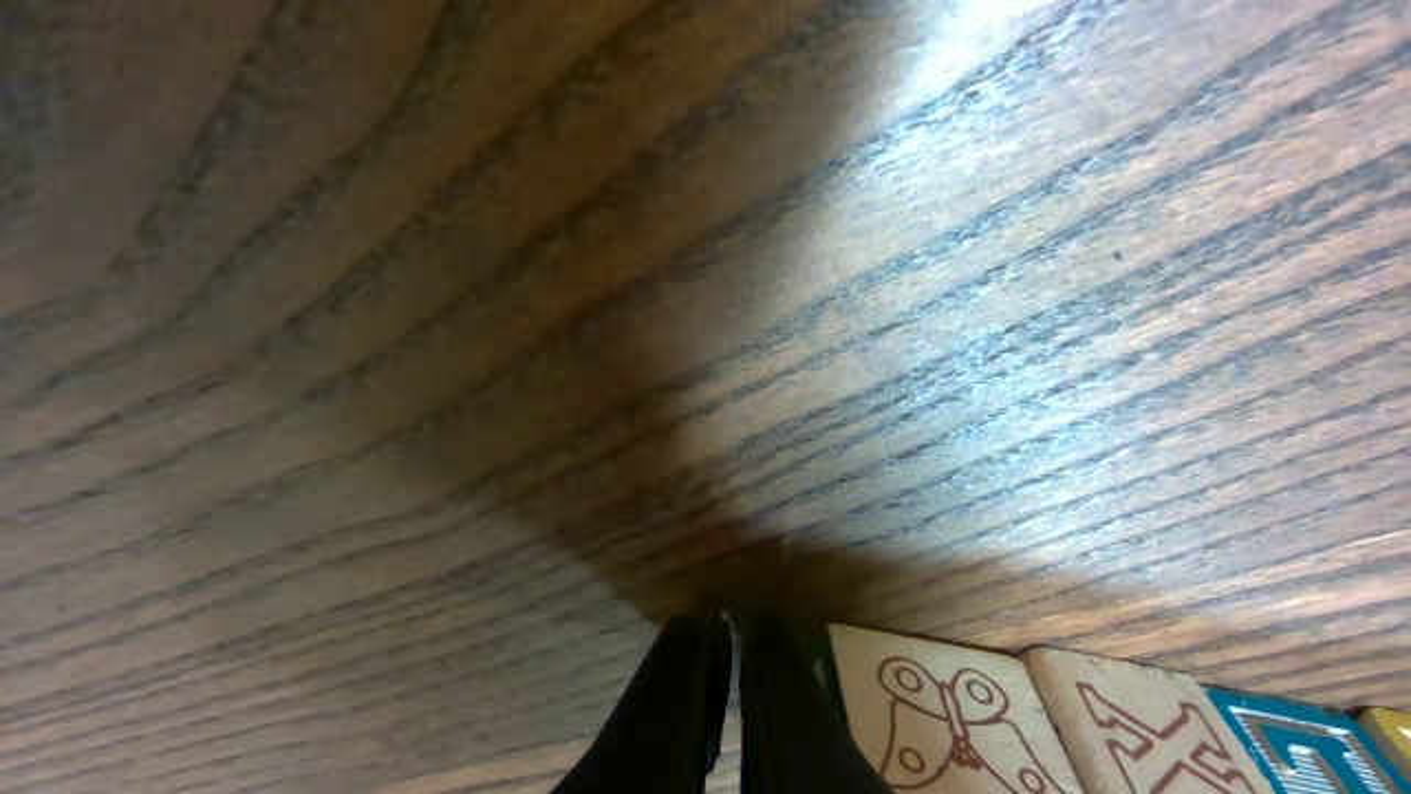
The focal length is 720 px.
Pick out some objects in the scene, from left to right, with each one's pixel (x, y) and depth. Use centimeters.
1. wooden alphabet block: [929, 715], 8.9 cm
2. wooden alphabet block: [1125, 726], 9.4 cm
3. wooden alphabet block: [1299, 748], 10.3 cm

